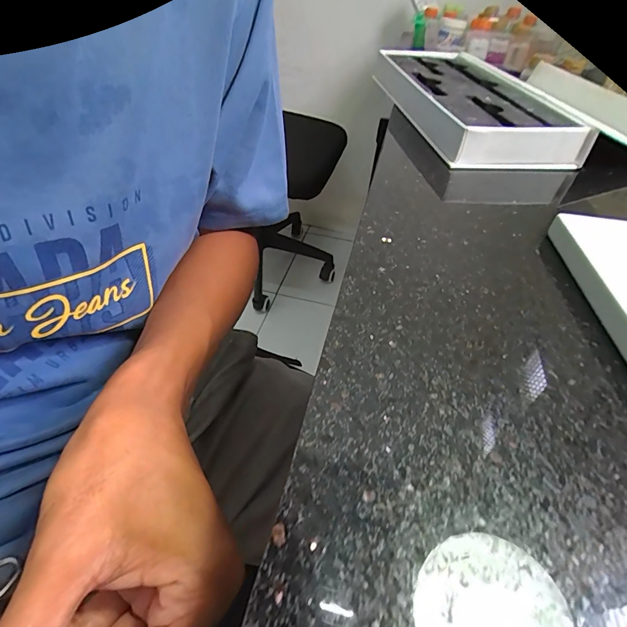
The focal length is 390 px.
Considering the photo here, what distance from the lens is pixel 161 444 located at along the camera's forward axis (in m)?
0.160

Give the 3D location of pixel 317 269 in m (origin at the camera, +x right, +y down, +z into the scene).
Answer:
(0.013, -0.157, 1.387)

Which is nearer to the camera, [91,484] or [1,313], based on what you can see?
[91,484]

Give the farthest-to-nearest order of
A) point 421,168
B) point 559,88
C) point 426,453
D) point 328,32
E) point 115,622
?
point 328,32 → point 559,88 → point 421,168 → point 115,622 → point 426,453

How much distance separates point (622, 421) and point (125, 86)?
0.246 meters

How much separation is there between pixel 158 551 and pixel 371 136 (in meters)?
1.243

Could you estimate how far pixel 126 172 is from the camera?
0.209 meters

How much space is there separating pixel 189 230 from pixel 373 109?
3.648 ft

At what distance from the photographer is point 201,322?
245mm

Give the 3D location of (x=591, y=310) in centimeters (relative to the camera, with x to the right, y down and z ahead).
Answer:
(11.2, -0.1, 15.6)

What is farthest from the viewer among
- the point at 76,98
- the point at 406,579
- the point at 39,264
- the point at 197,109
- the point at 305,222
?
the point at 305,222

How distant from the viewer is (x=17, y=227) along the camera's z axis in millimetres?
184

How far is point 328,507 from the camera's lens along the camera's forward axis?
9.5 cm

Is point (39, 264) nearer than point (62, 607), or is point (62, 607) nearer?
point (62, 607)

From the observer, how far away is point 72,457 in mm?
146

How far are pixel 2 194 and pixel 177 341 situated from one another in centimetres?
10.3

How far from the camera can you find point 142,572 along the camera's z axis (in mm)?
135

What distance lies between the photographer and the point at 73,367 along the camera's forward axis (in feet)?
0.869

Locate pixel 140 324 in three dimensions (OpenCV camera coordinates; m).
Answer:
(-0.127, 0.008, 0.284)

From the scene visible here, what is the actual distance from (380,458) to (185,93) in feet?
0.707

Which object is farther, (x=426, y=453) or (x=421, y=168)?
(x=421, y=168)

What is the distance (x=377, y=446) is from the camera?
0.107 m

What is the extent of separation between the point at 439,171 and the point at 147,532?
0.259m
